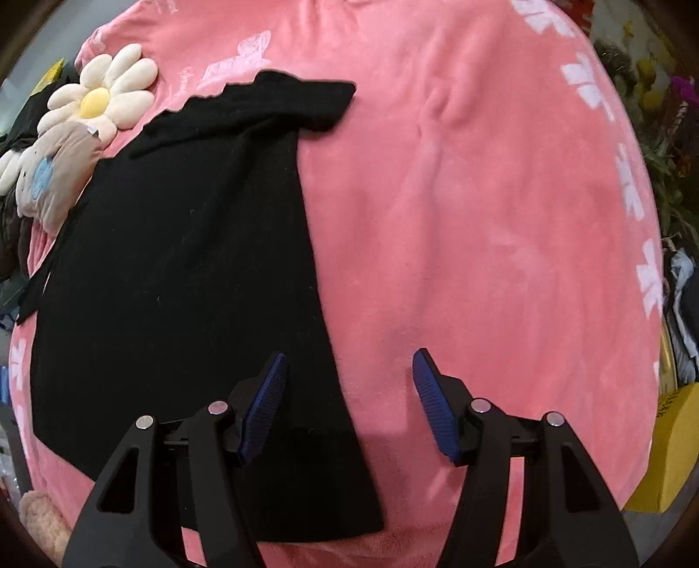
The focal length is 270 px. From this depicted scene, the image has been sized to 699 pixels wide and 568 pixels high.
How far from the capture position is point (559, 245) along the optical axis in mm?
190

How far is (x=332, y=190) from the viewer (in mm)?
186

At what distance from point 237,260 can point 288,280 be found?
0.130ft

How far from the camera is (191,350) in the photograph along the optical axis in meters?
0.135

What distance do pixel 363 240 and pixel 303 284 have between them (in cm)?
4.6

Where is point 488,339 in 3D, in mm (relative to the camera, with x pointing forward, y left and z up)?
(140, -81, -32)

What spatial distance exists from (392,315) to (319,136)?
0.615 feet

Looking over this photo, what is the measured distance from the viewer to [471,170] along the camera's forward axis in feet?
0.715

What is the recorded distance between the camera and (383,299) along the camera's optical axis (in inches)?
5.77

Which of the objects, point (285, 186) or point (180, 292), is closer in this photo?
point (180, 292)

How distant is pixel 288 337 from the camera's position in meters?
0.139

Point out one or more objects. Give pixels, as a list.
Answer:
- yellow box (673, 441)
- daisy cushion (101, 92)

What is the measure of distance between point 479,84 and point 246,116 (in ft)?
0.998

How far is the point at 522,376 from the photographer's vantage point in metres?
0.129

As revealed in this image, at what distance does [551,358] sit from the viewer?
0.135 meters

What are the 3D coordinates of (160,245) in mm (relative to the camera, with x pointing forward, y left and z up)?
(176, 151, 31)

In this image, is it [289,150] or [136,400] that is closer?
[136,400]

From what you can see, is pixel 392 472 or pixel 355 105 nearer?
pixel 392 472
